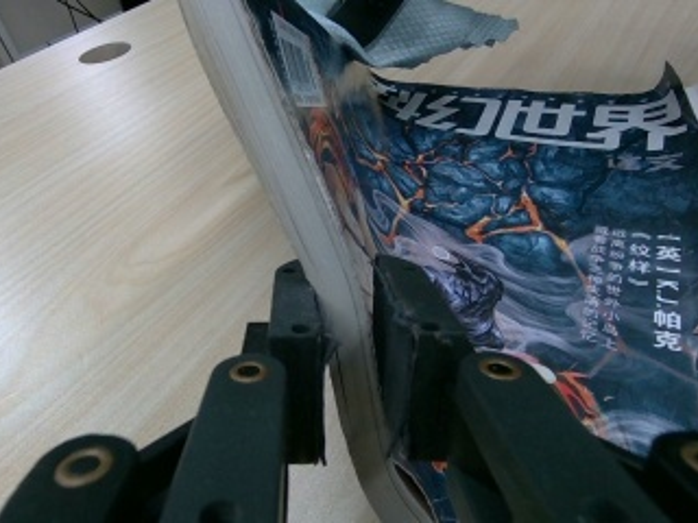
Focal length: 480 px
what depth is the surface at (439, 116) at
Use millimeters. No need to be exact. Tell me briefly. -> The camera depth at the surface at (439, 116) is 274 mm.
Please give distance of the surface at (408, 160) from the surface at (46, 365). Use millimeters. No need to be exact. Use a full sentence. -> The 3D distance between the surface at (408, 160) and the surface at (46, 365) comes to 189 mm.
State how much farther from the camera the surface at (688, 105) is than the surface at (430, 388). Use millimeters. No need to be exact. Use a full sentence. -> The front-to-back separation from the surface at (430, 388) back to the surface at (688, 105) is 201 mm.
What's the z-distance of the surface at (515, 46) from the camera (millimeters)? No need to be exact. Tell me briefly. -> The camera depth at the surface at (515, 46) is 357 mm.
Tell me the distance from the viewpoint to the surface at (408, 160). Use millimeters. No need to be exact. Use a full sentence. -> From the lens, the surface at (408, 160) is about 245 mm away.
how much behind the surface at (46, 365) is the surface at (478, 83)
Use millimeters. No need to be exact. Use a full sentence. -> The depth of the surface at (478, 83) exceeds that of the surface at (46, 365) by 141 mm.
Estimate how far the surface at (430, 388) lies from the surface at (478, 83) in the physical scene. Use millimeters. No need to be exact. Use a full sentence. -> distance from the surface at (478, 83) to the surface at (430, 388) is roughly 289 mm
